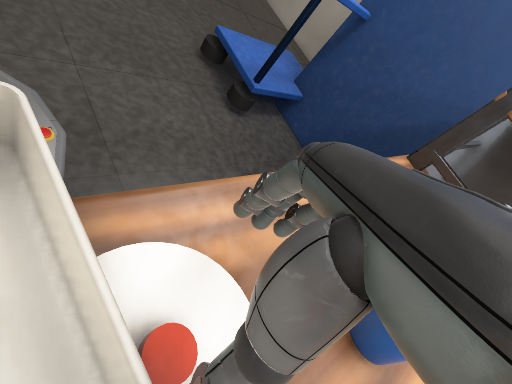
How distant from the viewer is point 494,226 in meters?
0.06

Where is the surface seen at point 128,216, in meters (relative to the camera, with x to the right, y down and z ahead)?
(-0.103, 0.020, 0.231)

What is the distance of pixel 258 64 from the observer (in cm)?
188.4

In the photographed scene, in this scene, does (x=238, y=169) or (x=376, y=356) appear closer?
(x=376, y=356)

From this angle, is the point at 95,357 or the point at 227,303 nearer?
the point at 95,357

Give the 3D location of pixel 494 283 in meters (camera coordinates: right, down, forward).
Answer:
(0.044, 0.017, 0.053)

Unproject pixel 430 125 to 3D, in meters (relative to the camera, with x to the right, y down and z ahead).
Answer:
(0.933, -0.356, 1.530)

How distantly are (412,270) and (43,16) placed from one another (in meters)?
1.84

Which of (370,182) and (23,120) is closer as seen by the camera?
(370,182)

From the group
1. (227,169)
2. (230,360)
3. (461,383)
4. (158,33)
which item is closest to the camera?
(461,383)

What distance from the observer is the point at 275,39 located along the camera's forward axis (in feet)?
9.96

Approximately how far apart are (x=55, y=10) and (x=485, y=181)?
228.6cm

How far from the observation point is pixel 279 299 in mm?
91

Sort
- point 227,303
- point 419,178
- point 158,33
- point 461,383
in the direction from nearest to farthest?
point 461,383, point 419,178, point 227,303, point 158,33

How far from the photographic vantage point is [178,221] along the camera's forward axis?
25.5 centimetres

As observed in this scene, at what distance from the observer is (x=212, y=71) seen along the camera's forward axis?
1952mm

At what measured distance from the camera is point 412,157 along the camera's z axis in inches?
29.75

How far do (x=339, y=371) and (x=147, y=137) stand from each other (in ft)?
4.15

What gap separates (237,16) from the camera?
2755 mm

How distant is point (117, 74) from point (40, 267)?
1.50m

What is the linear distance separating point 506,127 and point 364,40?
0.88 m

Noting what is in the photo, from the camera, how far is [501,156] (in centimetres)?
137.1

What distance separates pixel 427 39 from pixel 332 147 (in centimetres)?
178.8
